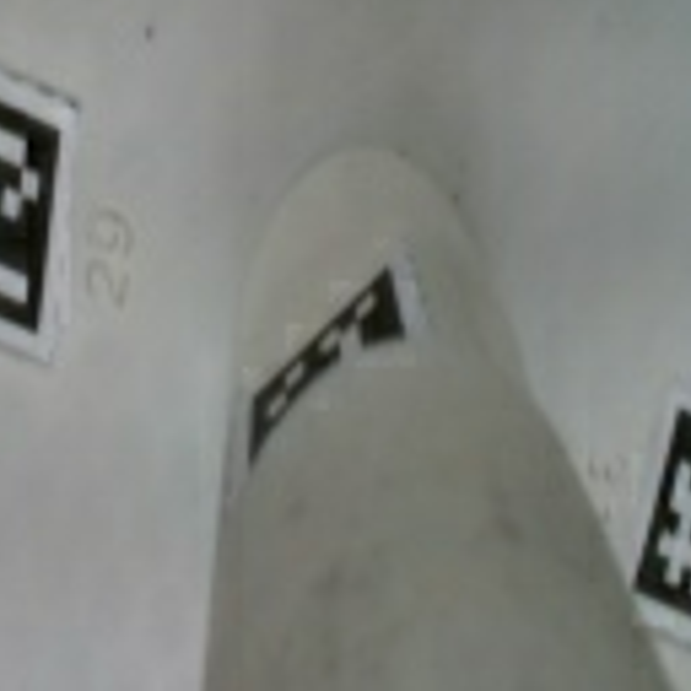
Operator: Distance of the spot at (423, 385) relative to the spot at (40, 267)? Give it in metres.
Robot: ~0.080 metres
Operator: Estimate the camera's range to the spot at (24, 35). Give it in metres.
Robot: ~0.128 metres
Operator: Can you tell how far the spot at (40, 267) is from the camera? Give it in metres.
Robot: ~0.134 metres
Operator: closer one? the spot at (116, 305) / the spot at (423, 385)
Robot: The spot at (423, 385)
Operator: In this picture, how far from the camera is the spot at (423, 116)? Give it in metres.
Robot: ~0.135 metres
